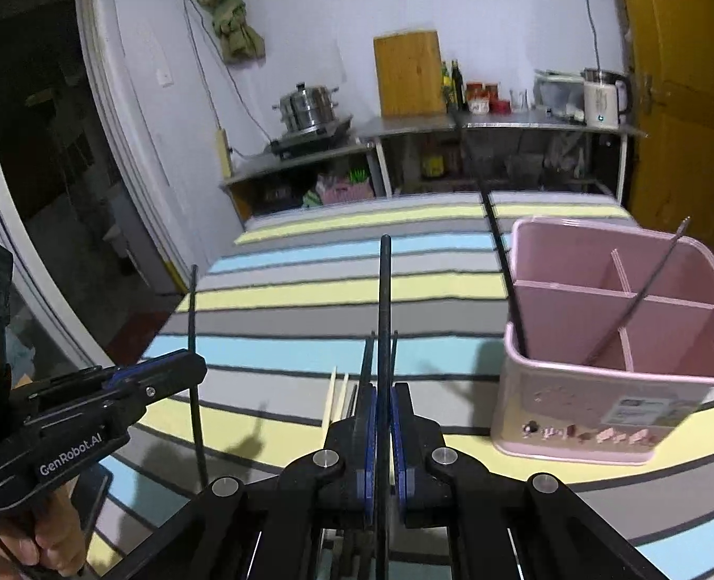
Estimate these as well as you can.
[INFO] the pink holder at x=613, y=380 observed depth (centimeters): 11.6
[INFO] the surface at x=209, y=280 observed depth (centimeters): 53.7
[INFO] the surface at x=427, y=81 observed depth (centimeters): 123.1
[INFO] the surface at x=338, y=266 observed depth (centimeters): 45.8
